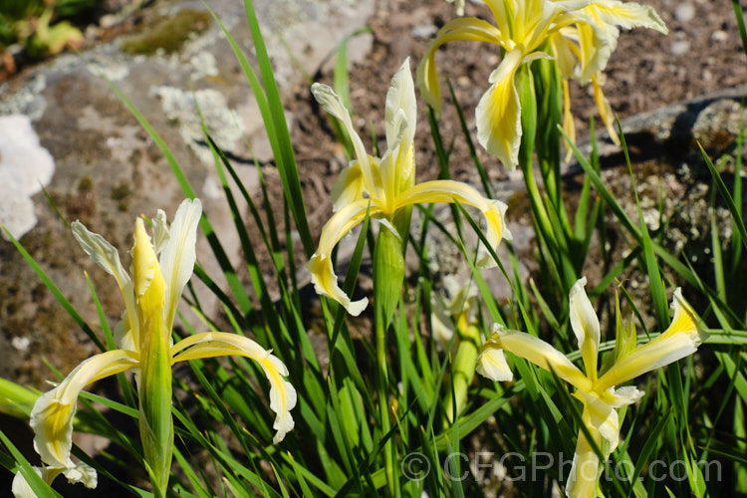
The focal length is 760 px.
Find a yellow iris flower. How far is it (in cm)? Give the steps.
Pixel: (142, 337)
Edges: (19, 496), (200, 205)
Size in pixels = sqrt((200 - 19)^2 + (496 - 205)^2) = 343 px
Physical size: about 12.1 cm
Distance from the camera = focal length * physical size / size in pixels = 760 * 12.1 / 343 = 26.8 cm
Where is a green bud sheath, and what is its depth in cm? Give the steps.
Pixel: (527, 117)
Edges: (525, 64), (527, 173)
Size in pixels = sqrt((527 - 525)^2 + (173 - 64)^2) = 109 px
Physical size: about 4.6 cm
Distance from the camera = focal length * physical size / size in pixels = 760 * 4.6 / 109 = 32.1 cm
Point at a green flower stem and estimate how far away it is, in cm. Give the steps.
Pixel: (383, 320)
Edges: (387, 226), (389, 493)
Size in pixels = sqrt((389 - 387)^2 + (493 - 226)^2) = 267 px
Physical size: about 10.5 cm
Distance from the camera = focal length * physical size / size in pixels = 760 * 10.5 / 267 = 29.9 cm
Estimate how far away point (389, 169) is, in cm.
29.4
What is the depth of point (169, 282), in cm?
26.9
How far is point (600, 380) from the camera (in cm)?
26.4
